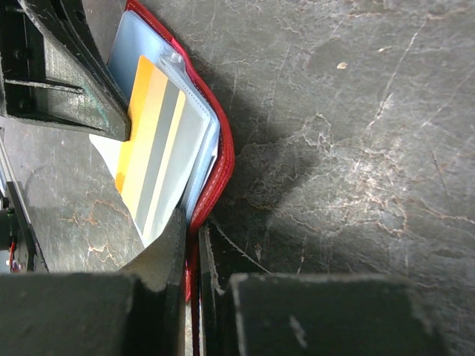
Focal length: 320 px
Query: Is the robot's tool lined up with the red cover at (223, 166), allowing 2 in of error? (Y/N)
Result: Y
